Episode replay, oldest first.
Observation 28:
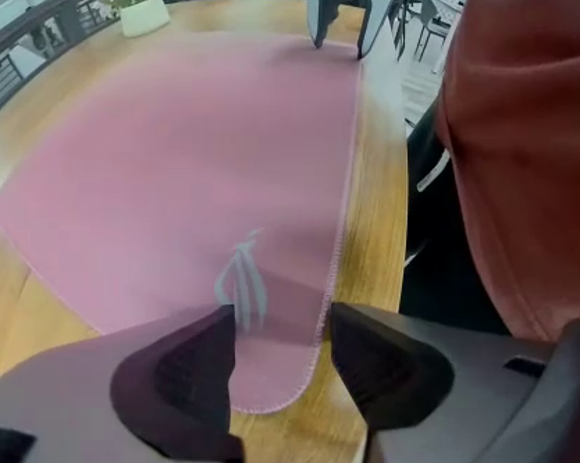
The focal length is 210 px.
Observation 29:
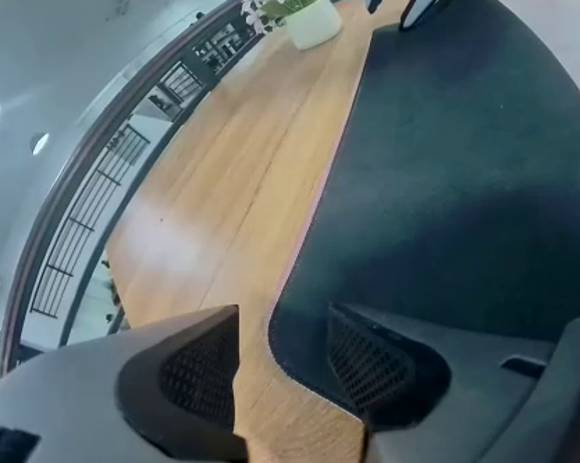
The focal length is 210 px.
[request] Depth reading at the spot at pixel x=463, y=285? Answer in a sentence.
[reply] The camera sees the spot at pixel x=463, y=285 at a depth of 3.5 in.
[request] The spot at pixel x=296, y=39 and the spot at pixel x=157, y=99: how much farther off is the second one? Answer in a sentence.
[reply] From the camera, the spot at pixel x=157, y=99 is more distant than the spot at pixel x=296, y=39 by 140.9 in.
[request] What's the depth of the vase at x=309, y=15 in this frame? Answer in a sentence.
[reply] The camera sees the vase at x=309, y=15 at a depth of 10.9 in.
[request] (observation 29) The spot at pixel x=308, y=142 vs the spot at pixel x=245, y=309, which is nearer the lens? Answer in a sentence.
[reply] The nearer to the camera, of the spot at pixel x=308, y=142 and the spot at pixel x=245, y=309, is the spot at pixel x=245, y=309.
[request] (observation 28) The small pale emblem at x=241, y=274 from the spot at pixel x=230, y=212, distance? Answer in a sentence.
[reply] The 3D distance between the small pale emblem at x=241, y=274 and the spot at pixel x=230, y=212 comes to 1.6 in.
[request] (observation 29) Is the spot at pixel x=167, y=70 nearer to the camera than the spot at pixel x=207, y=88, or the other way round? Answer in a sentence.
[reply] Of the spot at pixel x=207, y=88 and the spot at pixel x=167, y=70, nearest the camera position is the spot at pixel x=167, y=70.
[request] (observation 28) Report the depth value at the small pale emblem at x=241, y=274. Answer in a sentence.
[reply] The small pale emblem at x=241, y=274 appears at a camera distance of 4.6 in.
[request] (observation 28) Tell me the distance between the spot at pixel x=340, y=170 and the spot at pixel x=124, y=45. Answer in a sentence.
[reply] Measured point to point, the spot at pixel x=340, y=170 and the spot at pixel x=124, y=45 are 22.0 in apart.
